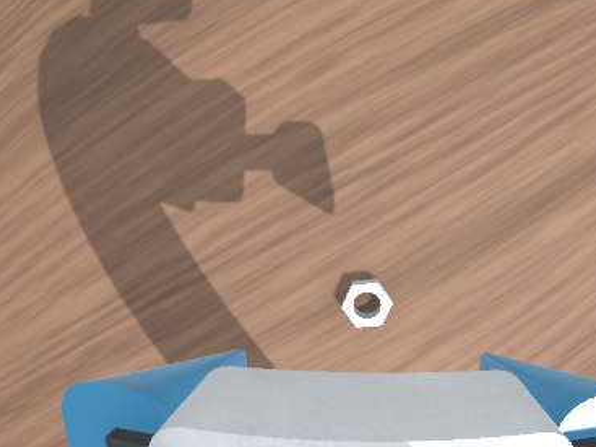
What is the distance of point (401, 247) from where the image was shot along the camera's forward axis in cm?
27.9

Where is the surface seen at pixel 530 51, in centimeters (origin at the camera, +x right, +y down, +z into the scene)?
(14.5, -10.9, 25.9)

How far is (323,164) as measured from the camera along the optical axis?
28.2 centimetres

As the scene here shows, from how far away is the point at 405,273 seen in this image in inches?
11.01

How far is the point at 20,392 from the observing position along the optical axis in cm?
32.6

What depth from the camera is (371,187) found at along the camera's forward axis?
0.279 m

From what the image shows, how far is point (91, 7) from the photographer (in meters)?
0.296

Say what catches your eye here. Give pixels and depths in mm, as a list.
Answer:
- nut [374,314]: 276 mm

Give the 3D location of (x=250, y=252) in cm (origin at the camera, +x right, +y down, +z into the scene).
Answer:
(-2.9, 1.8, 29.1)

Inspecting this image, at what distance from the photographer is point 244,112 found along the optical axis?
28.6 cm

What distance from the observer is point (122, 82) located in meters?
0.296
